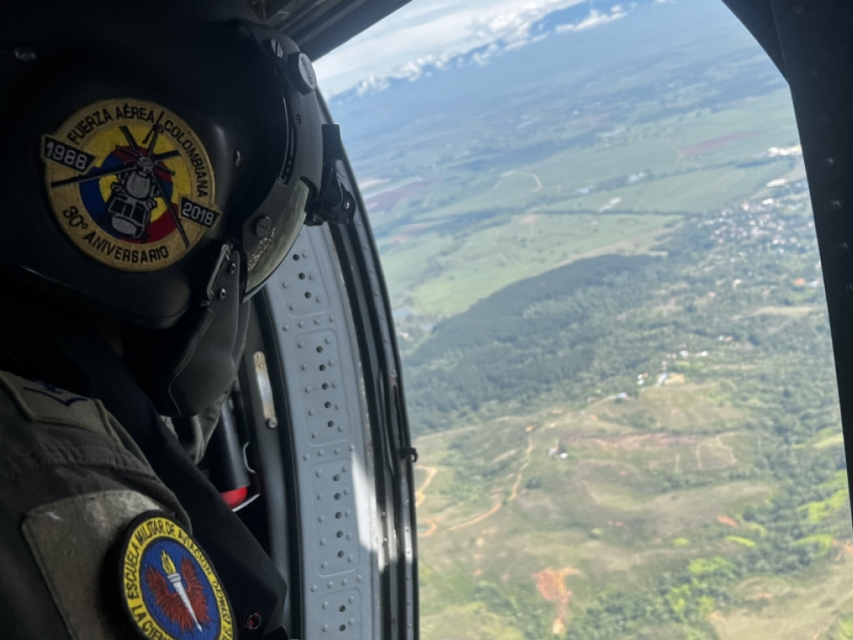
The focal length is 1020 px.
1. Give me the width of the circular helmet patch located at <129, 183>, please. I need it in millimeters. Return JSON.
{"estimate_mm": 94}
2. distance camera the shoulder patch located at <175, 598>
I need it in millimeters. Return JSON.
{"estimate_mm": 484}
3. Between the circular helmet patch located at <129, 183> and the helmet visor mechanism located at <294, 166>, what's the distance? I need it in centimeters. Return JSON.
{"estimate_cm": 13}
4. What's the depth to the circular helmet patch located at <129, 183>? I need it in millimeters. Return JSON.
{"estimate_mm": 585}
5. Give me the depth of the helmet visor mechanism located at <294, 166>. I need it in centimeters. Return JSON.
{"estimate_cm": 69}
